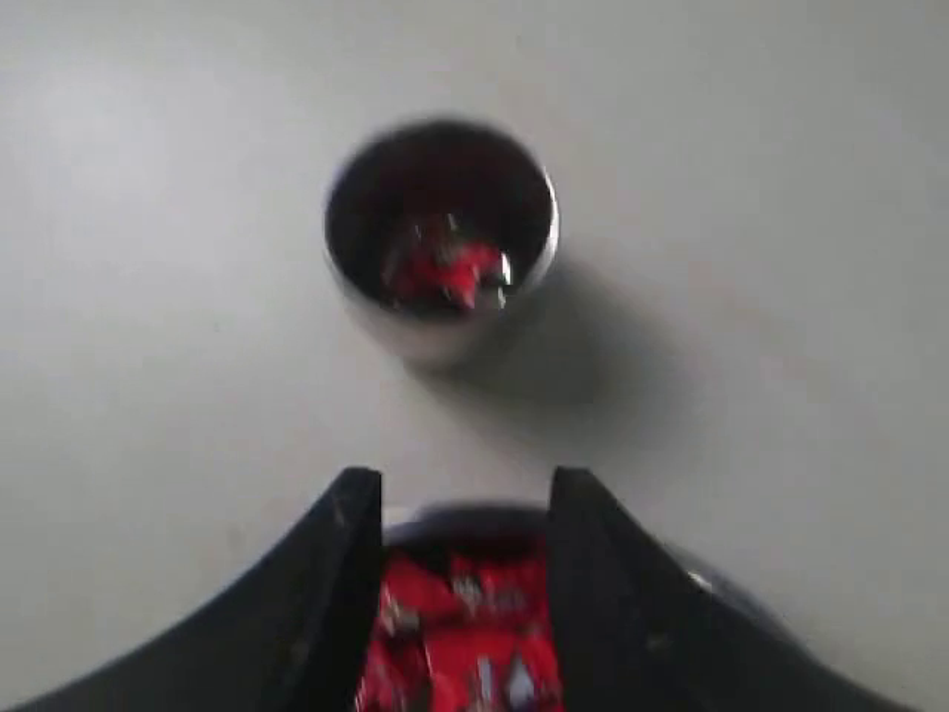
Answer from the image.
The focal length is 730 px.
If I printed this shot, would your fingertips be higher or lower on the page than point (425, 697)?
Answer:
higher
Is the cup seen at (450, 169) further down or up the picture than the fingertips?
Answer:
up
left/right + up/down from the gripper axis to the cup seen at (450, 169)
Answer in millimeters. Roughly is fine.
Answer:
5 left, then 38 up
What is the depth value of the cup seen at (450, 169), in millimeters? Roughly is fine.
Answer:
226
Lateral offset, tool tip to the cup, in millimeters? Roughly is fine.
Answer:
5 left
